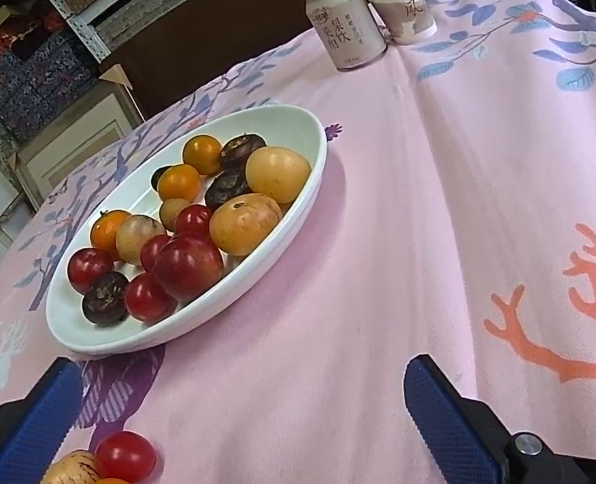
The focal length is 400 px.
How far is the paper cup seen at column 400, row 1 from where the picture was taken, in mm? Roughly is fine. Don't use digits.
Three hundred fifty-one millimetres.

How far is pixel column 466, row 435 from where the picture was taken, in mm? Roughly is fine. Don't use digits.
Seventy-six millimetres.

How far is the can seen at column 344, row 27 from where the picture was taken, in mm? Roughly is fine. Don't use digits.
Three hundred seventy millimetres.

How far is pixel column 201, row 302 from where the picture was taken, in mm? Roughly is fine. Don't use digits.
One hundred ninety millimetres.

